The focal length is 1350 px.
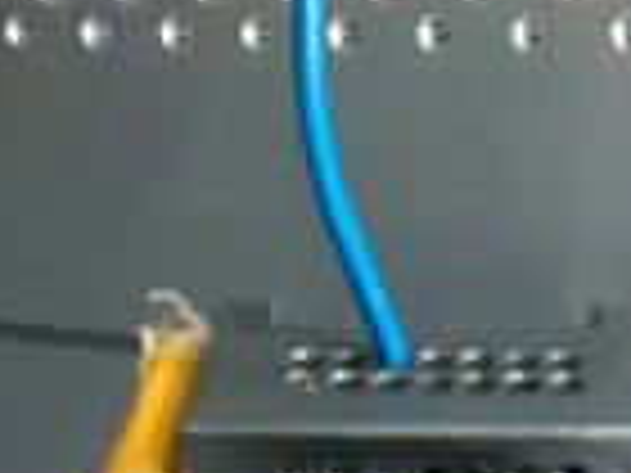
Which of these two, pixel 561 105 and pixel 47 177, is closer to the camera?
pixel 561 105

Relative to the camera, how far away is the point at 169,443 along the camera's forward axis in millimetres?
119

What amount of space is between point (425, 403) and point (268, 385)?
14 mm

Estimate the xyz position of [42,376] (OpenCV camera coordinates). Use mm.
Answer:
(-65, 34, 330)

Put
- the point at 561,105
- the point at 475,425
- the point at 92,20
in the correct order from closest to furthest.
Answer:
the point at 475,425 < the point at 561,105 < the point at 92,20

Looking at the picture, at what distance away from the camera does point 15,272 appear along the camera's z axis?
32.8cm

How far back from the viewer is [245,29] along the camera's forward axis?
0.29 metres

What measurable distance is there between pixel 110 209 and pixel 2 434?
0.222 feet

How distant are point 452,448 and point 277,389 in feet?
0.06

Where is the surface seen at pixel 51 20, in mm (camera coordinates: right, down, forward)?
(-58, -48, 310)

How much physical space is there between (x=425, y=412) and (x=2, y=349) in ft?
0.78

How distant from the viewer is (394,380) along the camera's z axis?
117mm

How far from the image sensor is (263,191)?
0.970ft

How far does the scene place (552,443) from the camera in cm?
10.9

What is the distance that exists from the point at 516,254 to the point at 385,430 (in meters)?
0.17

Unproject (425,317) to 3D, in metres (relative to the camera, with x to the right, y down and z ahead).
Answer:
(0.023, 0.017, 0.284)

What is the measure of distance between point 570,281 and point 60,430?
0.13 meters

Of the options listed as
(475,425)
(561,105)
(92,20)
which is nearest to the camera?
(475,425)

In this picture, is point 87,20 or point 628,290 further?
point 87,20

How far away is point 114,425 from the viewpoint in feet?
1.06

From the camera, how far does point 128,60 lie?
0.30m

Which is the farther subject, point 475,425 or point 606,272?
point 606,272

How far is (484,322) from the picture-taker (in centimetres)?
27.9
